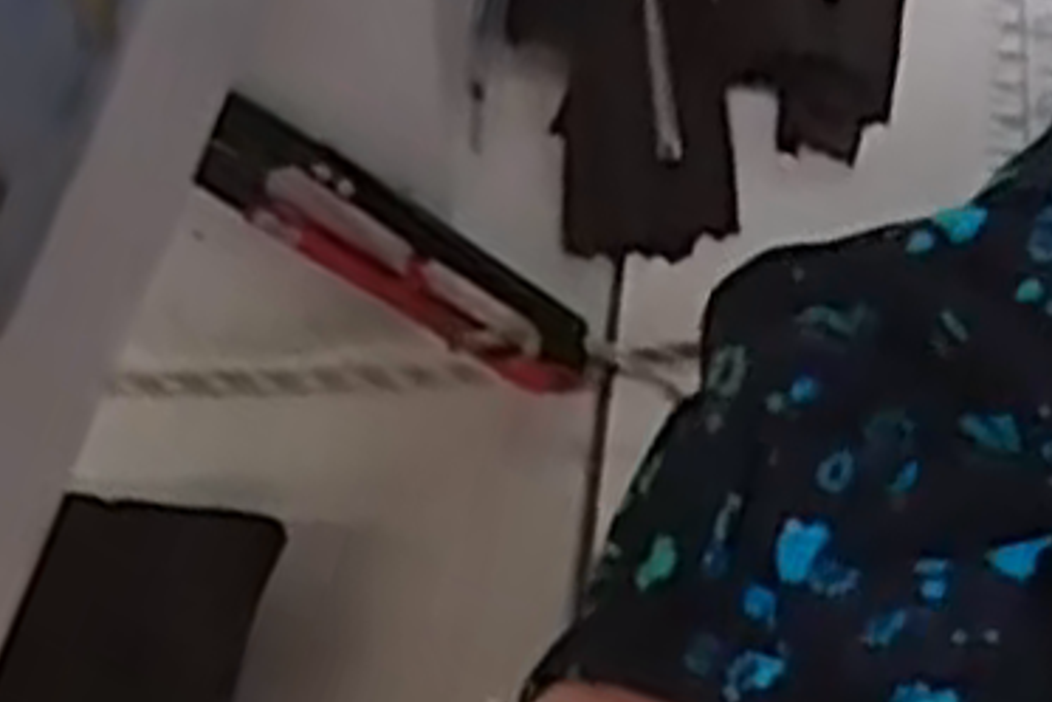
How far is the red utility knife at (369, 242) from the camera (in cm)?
37.3
